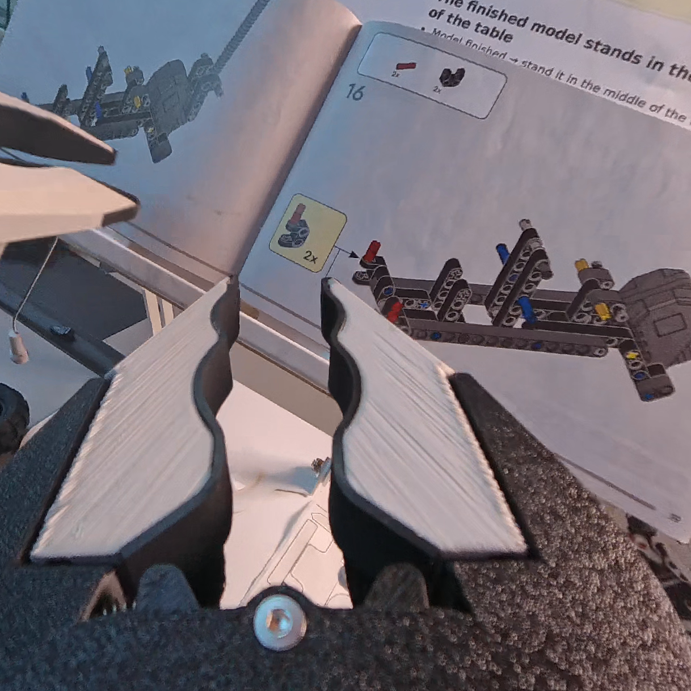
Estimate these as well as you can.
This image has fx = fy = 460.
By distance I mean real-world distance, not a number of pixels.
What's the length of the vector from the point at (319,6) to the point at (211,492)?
Around 0.195 m
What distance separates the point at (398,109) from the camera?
Around 0.181 m
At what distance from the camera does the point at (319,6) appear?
Around 0.181 m
